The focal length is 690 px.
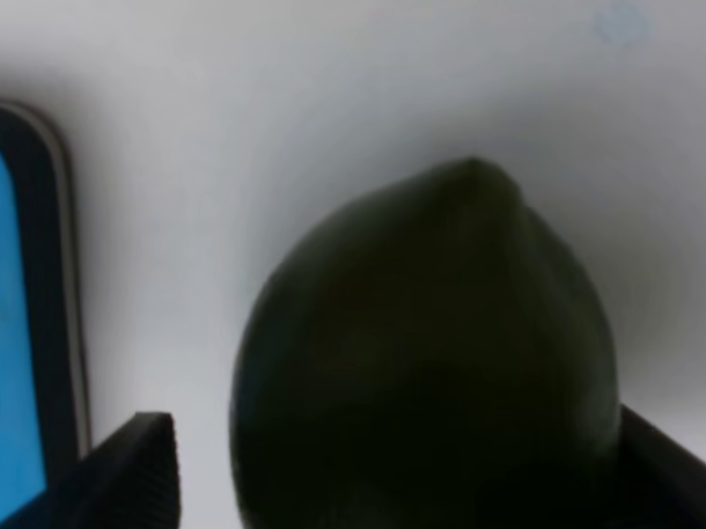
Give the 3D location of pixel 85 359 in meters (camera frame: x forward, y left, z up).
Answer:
(0.147, 0.056, -0.020)

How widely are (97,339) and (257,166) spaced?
0.05m

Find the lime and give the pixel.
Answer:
(433, 355)

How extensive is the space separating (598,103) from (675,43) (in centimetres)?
1.4

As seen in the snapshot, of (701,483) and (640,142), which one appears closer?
(701,483)

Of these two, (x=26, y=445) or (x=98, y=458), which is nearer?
(x=98, y=458)

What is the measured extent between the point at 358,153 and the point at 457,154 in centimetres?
1.8

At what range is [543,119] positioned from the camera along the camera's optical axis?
12.2 centimetres

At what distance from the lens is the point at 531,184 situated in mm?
126

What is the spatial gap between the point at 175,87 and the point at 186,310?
46mm

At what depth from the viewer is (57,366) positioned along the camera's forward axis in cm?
13.9

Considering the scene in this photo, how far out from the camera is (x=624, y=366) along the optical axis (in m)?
0.14

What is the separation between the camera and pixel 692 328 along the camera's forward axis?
13.4cm

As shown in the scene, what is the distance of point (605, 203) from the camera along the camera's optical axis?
0.410 ft

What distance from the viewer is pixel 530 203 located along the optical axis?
0.13 meters

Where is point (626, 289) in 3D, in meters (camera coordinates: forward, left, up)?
(0.132, -0.052, -0.005)

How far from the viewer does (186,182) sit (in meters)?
0.14
